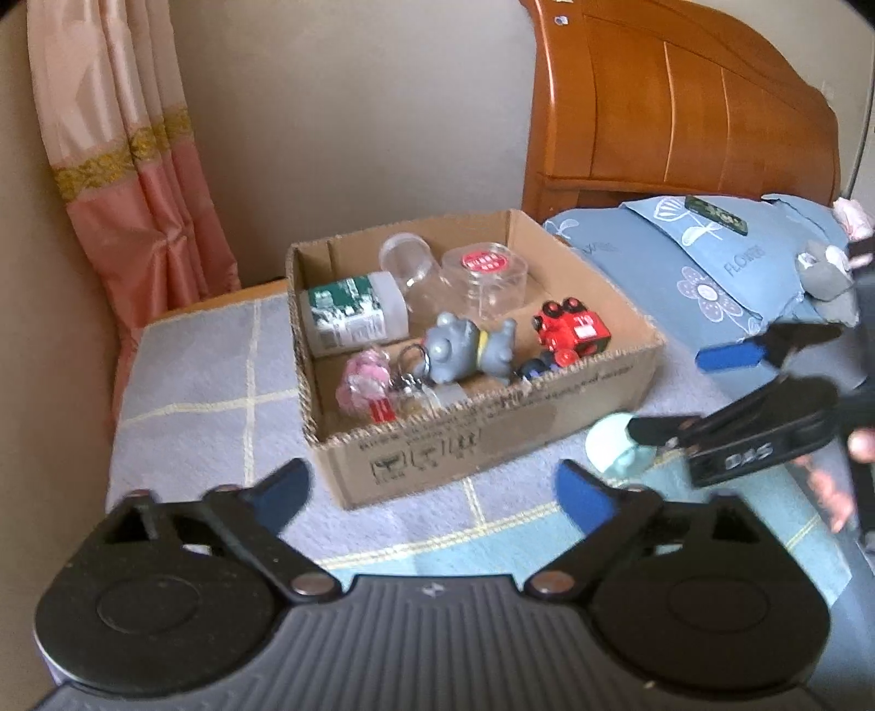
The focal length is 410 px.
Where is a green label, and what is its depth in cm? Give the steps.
Location: (348, 314)
Edge pixels: (314, 322), (380, 304)
Size in the image = √((380 − 314)² + (322 − 304)²) = 68 px
True size ≈ 5.4 cm
Distance = focal length × true size ÷ size in the image = 410 × 5.4 ÷ 68 = 32.6 cm
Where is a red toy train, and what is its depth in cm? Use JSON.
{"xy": [572, 332], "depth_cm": 31.6}
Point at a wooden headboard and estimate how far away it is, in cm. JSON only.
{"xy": [657, 97], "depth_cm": 69.9}
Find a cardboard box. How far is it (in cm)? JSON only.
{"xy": [375, 462], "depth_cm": 22.5}
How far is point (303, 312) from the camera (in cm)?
31.5
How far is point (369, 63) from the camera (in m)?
0.671
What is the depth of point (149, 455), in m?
0.269
